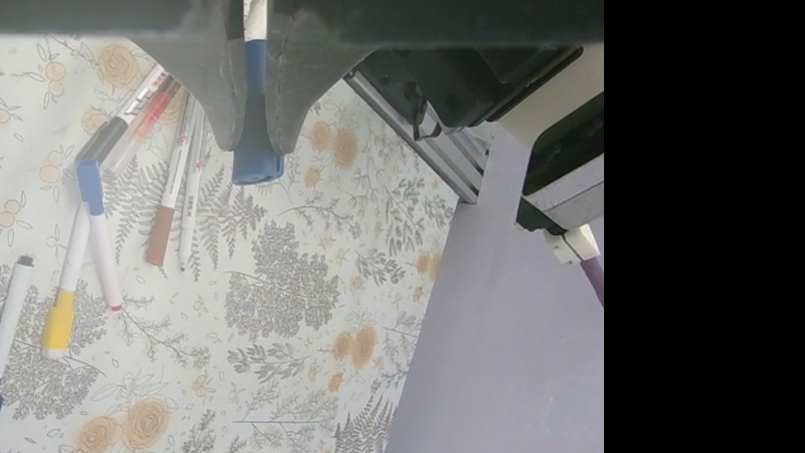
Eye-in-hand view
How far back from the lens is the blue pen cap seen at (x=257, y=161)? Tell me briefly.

Looks like 0.138 m.

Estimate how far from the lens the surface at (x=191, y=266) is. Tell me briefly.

Maybe 0.410 m.

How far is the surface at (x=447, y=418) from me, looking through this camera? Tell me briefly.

Somewhere near 0.703 m.

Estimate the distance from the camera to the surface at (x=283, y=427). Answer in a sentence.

I'd say 0.521 m.

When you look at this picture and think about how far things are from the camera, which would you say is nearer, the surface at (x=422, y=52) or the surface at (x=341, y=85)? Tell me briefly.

Closer: the surface at (x=422, y=52)

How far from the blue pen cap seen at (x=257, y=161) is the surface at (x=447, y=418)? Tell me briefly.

About 0.647 m, straight-line.

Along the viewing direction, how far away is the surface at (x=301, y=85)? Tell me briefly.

Approximately 0.096 m.

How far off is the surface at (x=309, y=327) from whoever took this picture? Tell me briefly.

Somewhere near 0.532 m.

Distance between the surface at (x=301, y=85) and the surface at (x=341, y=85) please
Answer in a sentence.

I'd say 0.436 m.

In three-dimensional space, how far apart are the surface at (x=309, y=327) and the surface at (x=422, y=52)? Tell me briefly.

Roughly 0.343 m in a straight line.

